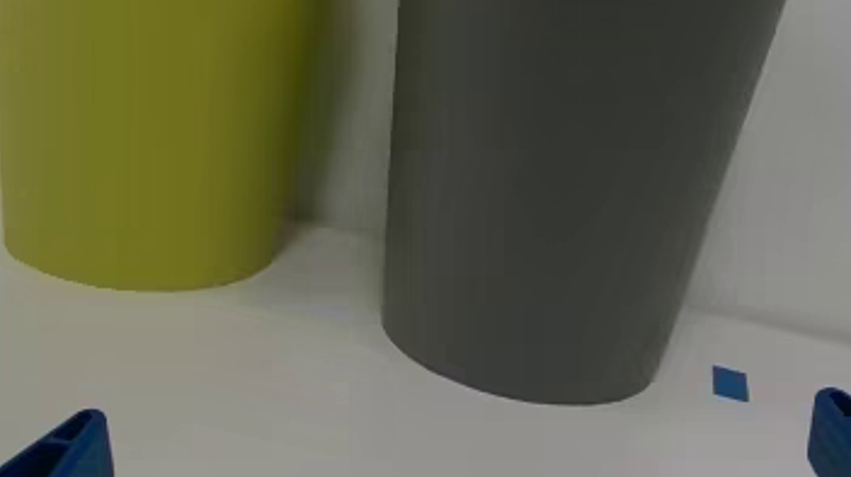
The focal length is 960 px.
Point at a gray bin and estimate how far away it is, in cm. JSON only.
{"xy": [561, 141], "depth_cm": 42.2}
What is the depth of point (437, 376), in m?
0.477
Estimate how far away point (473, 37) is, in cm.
42.0
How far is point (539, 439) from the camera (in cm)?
43.4
